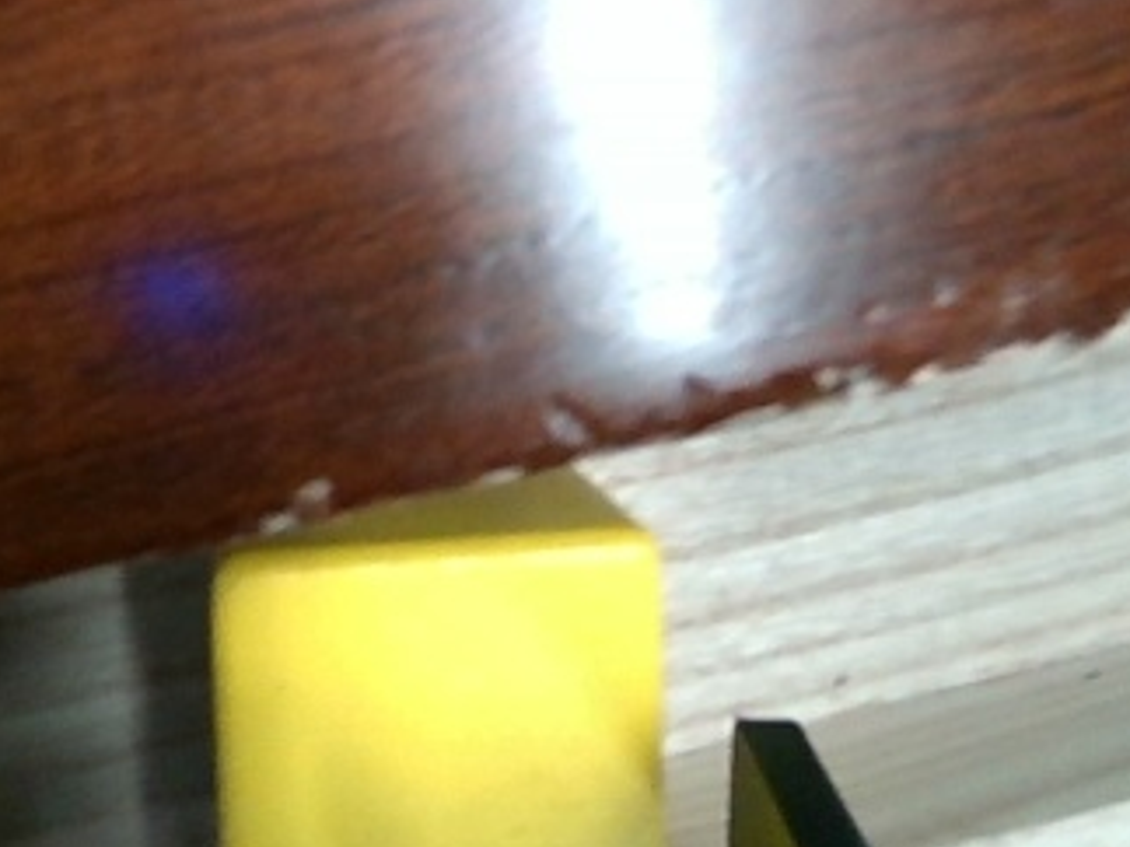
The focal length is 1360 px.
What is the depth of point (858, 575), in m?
0.202
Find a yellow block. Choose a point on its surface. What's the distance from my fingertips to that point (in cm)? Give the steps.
Where the fingertips would meet: at (346, 750), depth ≈ 16.4 cm
Yellow block: at (439, 663), depth ≈ 14.3 cm
Ahead = object depth - fingertip depth = 14.3 - 16.4 = -2.1 cm
Right of the fingertips ≈ 1.1 cm
Down from the fingertips ≈ -1.7 cm
Straight-line distance = √(ahead² + right² + down²) = √((-2.1)² + 1.1² + (-1.7)²) = 2.9 cm
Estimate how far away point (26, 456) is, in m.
0.101
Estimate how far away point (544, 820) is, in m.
0.145
